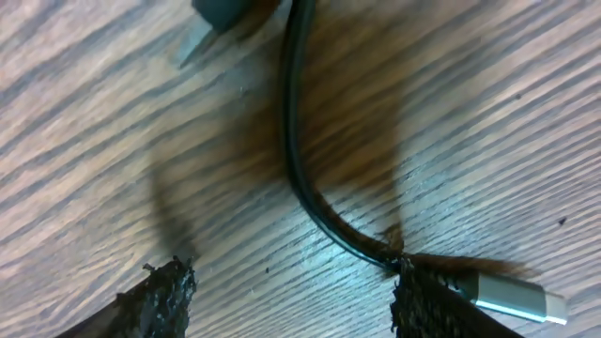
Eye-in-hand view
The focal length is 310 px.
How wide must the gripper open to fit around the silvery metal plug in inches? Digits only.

0.5

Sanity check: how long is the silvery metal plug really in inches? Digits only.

1.6

